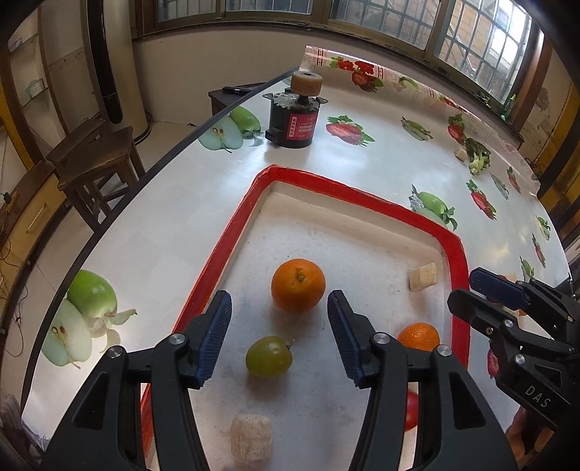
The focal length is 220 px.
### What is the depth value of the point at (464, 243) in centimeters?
20.6 cm

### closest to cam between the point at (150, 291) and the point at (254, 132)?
the point at (150, 291)

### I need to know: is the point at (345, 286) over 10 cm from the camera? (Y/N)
Y

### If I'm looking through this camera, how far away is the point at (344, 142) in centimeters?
27.8 cm

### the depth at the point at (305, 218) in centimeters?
19.6 cm

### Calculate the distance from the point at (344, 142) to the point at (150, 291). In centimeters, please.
28.6 cm

